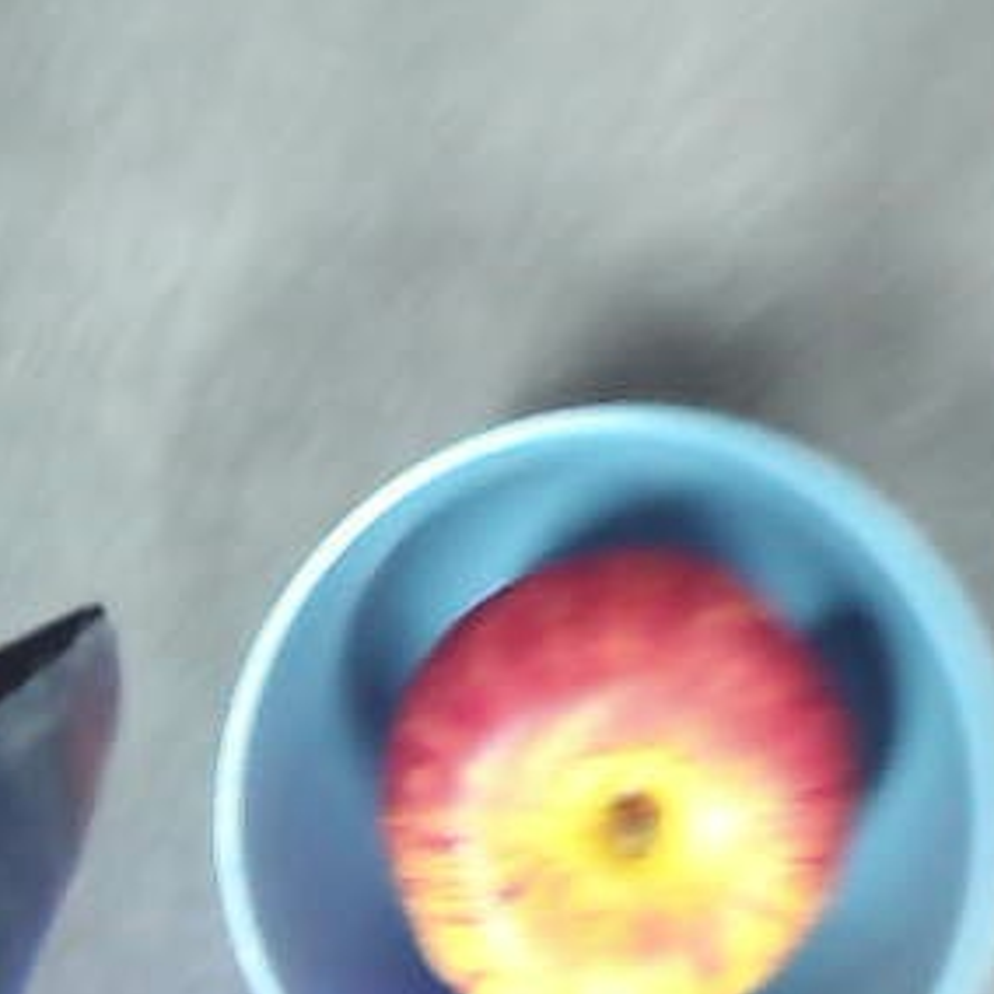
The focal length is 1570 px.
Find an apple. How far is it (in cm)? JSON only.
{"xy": [621, 768], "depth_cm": 23.3}
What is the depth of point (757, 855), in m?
0.23
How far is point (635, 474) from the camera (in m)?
0.27
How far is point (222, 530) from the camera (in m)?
0.30
